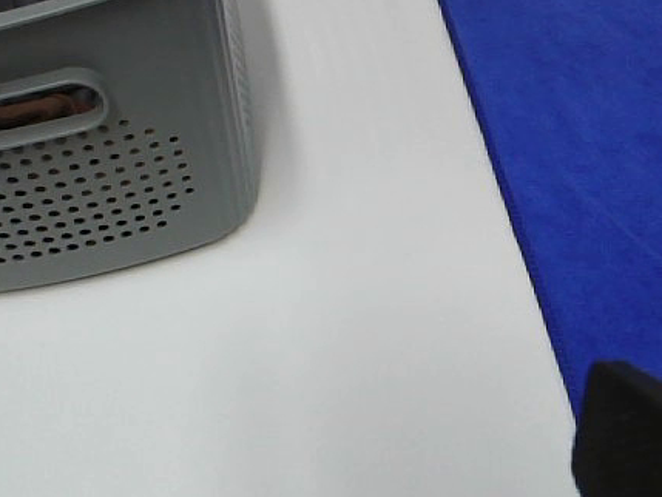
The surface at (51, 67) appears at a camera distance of 32 cm.
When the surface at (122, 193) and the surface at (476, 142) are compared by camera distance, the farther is the surface at (476, 142).
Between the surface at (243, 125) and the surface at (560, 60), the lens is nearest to the surface at (243, 125).
